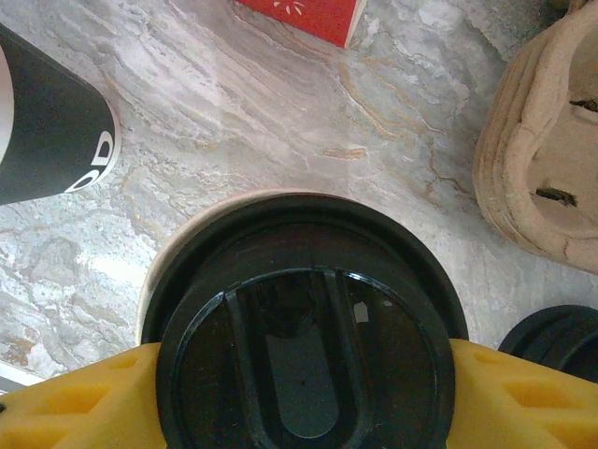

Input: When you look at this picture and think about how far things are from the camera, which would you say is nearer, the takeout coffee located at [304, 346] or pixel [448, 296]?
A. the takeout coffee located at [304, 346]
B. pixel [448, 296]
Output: A. the takeout coffee located at [304, 346]
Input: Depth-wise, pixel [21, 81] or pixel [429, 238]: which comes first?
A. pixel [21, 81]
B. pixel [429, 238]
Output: A. pixel [21, 81]
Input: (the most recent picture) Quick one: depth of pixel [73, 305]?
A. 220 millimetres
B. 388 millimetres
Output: A. 220 millimetres
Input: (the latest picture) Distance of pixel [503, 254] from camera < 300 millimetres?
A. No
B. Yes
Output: B. Yes
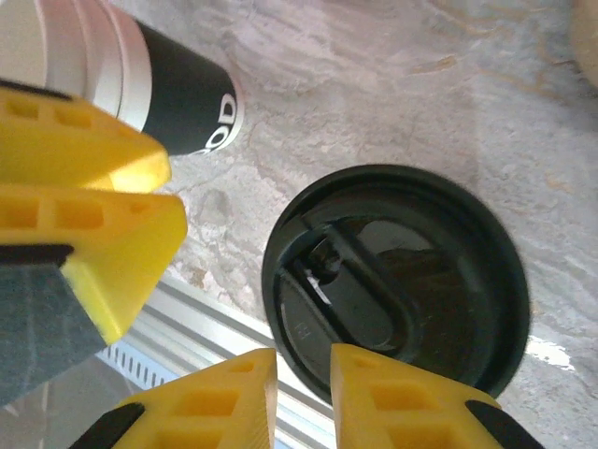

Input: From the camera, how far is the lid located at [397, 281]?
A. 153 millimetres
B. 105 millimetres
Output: B. 105 millimetres
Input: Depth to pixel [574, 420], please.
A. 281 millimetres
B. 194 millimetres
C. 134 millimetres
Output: B. 194 millimetres
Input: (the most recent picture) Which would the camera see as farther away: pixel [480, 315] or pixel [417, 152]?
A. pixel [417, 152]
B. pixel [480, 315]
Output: A. pixel [417, 152]
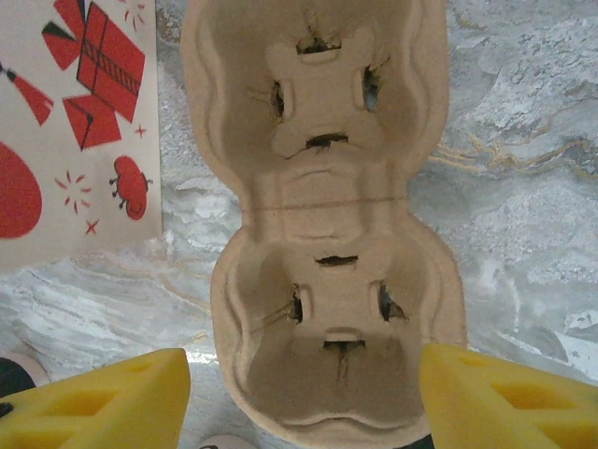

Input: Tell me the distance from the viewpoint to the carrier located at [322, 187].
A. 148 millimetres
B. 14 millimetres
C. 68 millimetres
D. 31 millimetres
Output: A. 148 millimetres
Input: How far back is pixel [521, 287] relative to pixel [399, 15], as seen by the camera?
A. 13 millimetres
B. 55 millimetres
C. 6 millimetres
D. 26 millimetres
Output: B. 55 millimetres
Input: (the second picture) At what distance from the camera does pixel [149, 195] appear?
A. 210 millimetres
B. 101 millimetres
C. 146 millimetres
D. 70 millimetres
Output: B. 101 millimetres
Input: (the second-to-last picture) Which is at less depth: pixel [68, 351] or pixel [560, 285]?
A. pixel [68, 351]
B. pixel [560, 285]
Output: A. pixel [68, 351]
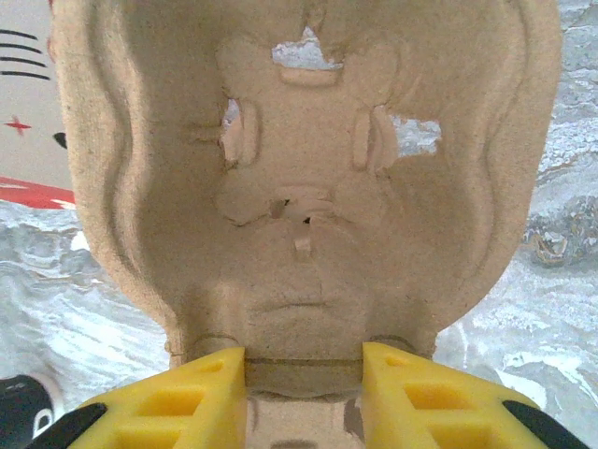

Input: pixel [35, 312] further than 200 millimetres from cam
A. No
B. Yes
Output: B. Yes
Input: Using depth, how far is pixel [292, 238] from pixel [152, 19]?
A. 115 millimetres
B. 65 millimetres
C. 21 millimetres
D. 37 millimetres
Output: B. 65 millimetres
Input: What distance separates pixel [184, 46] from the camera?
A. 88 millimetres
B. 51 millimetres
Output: A. 88 millimetres
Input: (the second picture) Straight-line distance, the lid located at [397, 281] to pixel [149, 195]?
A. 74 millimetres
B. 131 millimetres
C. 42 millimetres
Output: A. 74 millimetres
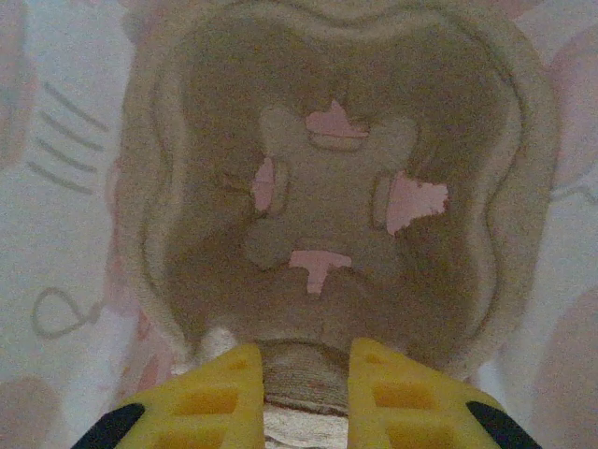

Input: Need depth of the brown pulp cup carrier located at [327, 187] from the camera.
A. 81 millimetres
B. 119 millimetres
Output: B. 119 millimetres
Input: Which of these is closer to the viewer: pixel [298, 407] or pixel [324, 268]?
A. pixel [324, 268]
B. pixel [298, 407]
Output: B. pixel [298, 407]
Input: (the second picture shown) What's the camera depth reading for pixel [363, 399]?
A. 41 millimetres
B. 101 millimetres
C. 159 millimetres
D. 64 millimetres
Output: D. 64 millimetres
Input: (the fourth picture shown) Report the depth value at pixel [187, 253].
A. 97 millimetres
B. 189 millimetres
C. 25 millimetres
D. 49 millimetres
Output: A. 97 millimetres
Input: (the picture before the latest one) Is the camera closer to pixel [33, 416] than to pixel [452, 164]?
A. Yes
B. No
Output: B. No
